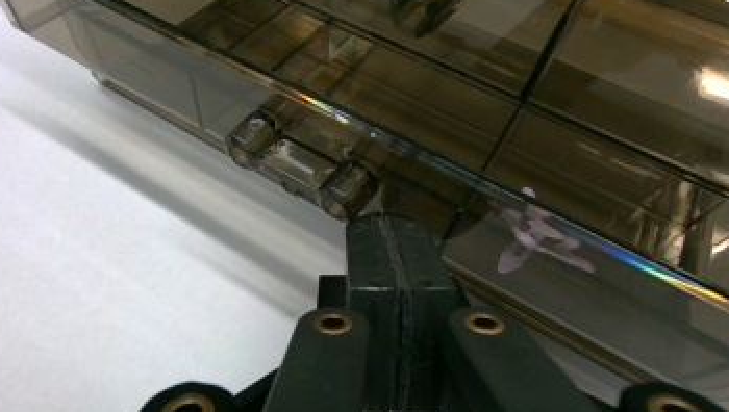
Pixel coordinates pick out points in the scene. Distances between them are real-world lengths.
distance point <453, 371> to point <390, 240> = 32 mm
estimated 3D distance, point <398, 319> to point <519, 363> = 21 mm
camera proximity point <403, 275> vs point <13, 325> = point <403, 275>
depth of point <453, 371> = 66 mm
